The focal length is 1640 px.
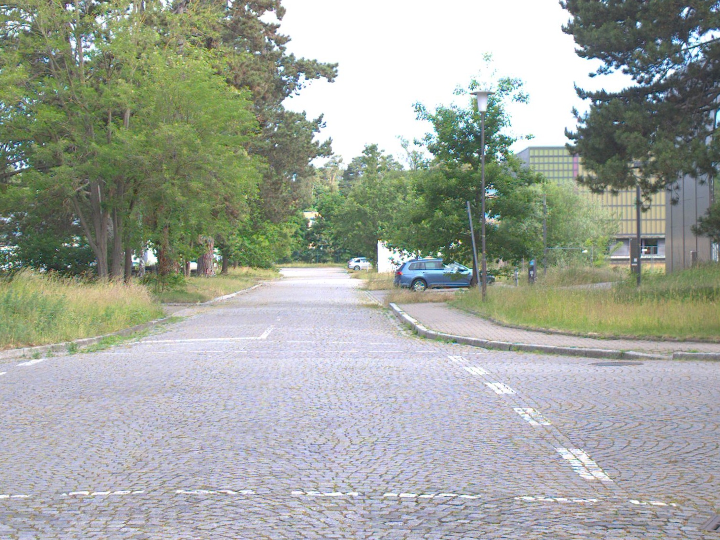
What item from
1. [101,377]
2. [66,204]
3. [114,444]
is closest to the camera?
[114,444]

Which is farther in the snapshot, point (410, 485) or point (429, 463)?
point (429, 463)

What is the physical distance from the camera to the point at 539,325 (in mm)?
31599

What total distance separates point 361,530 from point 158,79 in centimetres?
4805

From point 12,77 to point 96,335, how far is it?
2630 centimetres

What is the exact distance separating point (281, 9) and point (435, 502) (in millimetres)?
62896

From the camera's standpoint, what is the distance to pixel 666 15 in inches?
1572

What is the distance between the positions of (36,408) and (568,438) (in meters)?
5.59

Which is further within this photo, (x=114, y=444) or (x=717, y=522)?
(x=114, y=444)

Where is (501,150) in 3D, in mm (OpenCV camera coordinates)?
(4450, -3724, 51875)

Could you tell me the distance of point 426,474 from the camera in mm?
11277

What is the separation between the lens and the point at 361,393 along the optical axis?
17.6 meters

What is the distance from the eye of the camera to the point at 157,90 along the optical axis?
5335 centimetres

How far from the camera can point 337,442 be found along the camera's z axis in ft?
42.3

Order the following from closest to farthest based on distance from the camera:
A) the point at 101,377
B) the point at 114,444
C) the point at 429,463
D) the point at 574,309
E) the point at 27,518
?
the point at 27,518
the point at 429,463
the point at 114,444
the point at 101,377
the point at 574,309

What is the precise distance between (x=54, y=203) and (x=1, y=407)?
41.0 m

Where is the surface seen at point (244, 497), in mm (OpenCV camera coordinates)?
(-714, 1397, 10151)

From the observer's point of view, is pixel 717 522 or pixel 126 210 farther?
pixel 126 210

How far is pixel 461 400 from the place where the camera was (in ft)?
54.2

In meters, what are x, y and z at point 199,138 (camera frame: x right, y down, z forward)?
(-5.19, -4.24, 53.15)

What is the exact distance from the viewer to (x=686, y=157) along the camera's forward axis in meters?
38.5

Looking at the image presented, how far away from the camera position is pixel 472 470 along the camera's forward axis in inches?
455

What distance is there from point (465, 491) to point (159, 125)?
1745 inches
